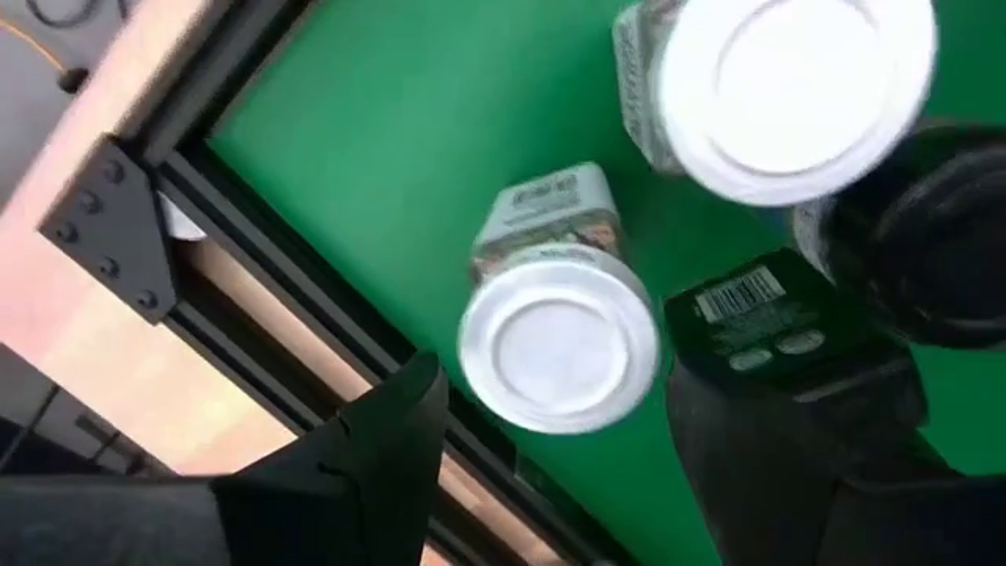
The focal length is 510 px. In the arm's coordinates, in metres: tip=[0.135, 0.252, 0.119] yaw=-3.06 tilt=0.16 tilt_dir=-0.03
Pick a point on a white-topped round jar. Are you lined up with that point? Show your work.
White-topped round jar: pixel (555, 338)
Where the gripper would land: (560, 339)
Offset right in the picture ≈ -0.001 m
Offset up in the picture ≈ 0.000 m
Picture right, in the arm's axes = (cos(yaw), sin(yaw)) = (cos(-3.06), sin(-3.06)) = (-0.997, -0.082)
Picture up, in the arm's axes = (-sin(yaw), cos(yaw)) = (0.082, -0.997)
Move = offset right × picture right + offset up × picture up = -0.001 × (-0.997, -0.082) + 0.000 × (0.082, -0.997) = (0.001, 0.000) m
Goal = tip + move = (0.135, 0.252) + (0.001, 0.000) = (0.136, 0.252) m
Length of the move = √(0.001² + 0.000²) = 0.001 m
Lined up (within 0.02 m)? 0.001 < 0.02, so yes
